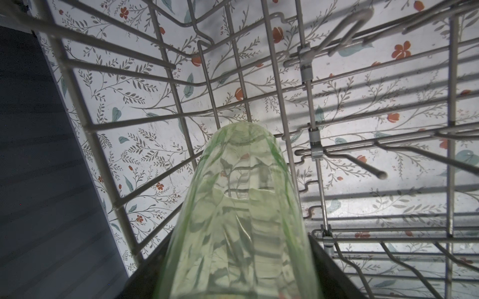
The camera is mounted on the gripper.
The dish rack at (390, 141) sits 200 millimeters from the gripper's fingertips.
